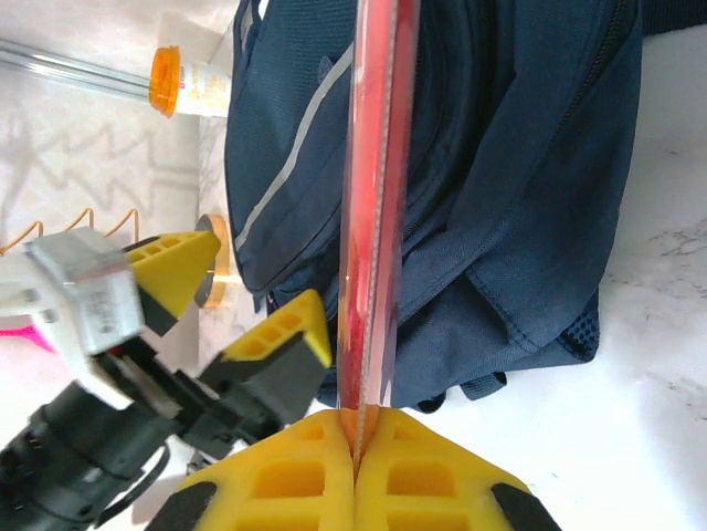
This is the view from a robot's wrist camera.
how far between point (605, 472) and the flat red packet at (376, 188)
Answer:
7.9in
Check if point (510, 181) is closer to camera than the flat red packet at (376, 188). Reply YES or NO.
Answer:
NO
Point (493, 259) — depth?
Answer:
7.2in
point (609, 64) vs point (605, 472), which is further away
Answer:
point (605, 472)
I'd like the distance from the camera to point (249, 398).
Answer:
7.7in
